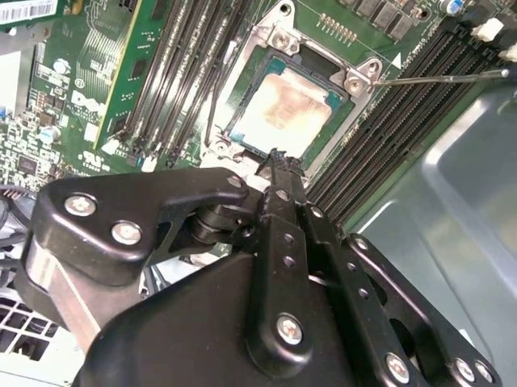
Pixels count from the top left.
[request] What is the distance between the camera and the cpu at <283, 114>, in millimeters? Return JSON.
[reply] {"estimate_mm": 180}
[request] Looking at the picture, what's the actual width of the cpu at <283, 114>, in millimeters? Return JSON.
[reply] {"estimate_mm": 43}
